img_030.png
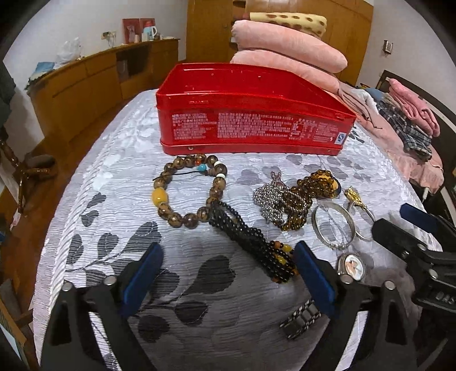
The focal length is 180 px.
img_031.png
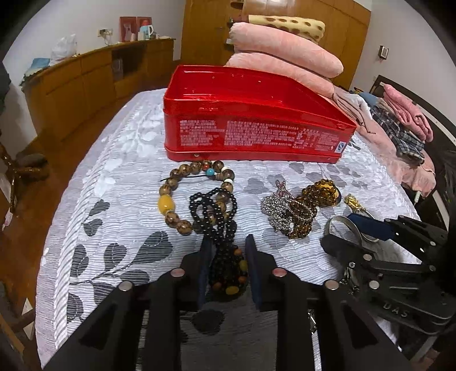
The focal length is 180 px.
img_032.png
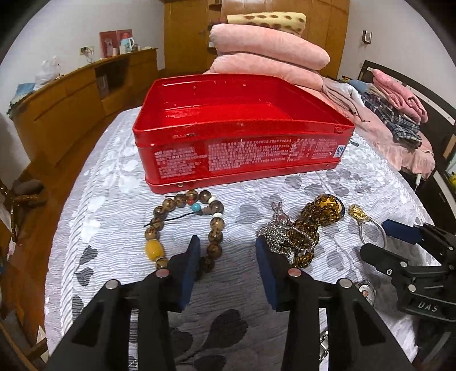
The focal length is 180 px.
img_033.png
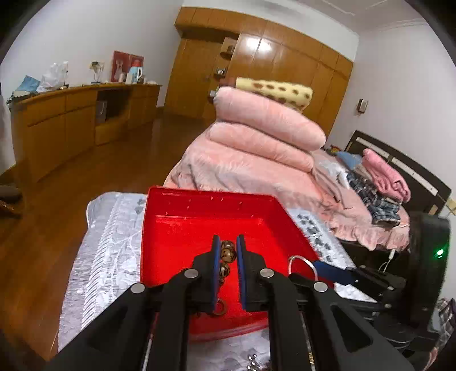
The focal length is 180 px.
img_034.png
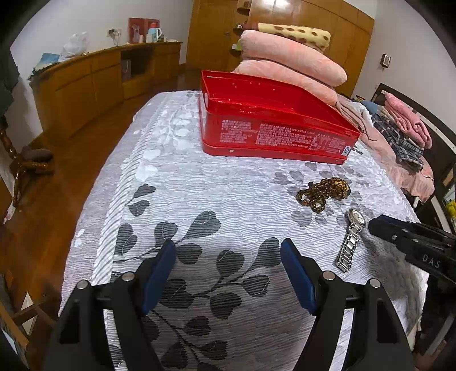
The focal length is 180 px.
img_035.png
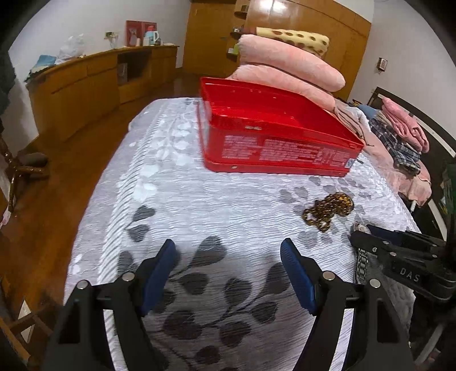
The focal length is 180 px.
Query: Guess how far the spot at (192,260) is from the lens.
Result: ~124 millimetres
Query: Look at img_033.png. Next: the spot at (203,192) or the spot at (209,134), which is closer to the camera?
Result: the spot at (203,192)
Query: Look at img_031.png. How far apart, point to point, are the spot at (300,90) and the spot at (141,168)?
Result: ~330 millimetres
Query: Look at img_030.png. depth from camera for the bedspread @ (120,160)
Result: ~168 millimetres
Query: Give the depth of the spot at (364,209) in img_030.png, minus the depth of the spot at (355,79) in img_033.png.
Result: -1961 millimetres
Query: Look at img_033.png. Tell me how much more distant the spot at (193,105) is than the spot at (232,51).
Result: ~870 millimetres
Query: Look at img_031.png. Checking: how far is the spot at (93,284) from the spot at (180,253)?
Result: ~75 millimetres
